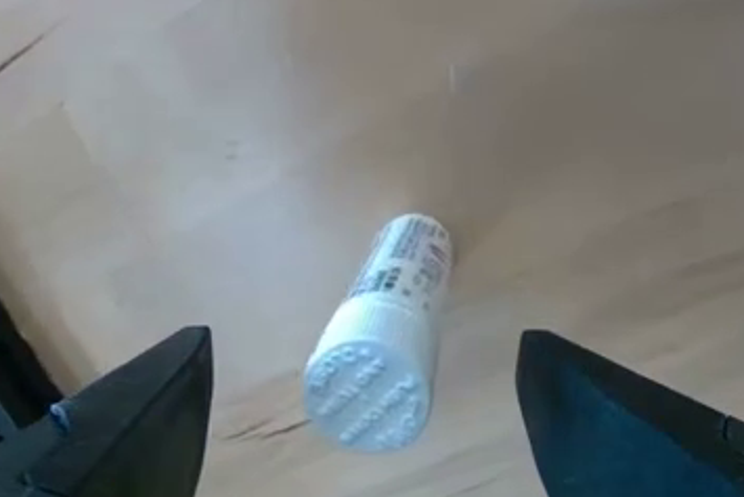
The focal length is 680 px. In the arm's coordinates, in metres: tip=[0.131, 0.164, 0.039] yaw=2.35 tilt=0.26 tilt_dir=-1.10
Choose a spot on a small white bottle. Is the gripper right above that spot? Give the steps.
Small white bottle: at (382, 349)
Spot straight below the gripper: (379, 363)
Gap right in the image: about 0.002 m
Gap up in the image: about 0.006 m
Image right, in the arm's axes = (cos(yaw), sin(yaw)) = (cos(2.35), sin(2.35)) = (-0.703, 0.711)
Image up, in the arm's axes = (-sin(yaw), cos(yaw)) = (-0.711, -0.703)
Move = gap right * image right + gap up * image up = 0.002 * (-0.703, 0.711) + 0.006 * (-0.711, -0.703) = (-0.006, -0.003) m
New position = tip + move = (0.131, 0.164) + (-0.006, -0.003) = (0.125, 0.161) m
Length of the move = sqrt((-0.006)^2 + (-0.003)^2) = 0.007 m
Lined up (within 0.02 m)? 0.007 < 0.02, so yes
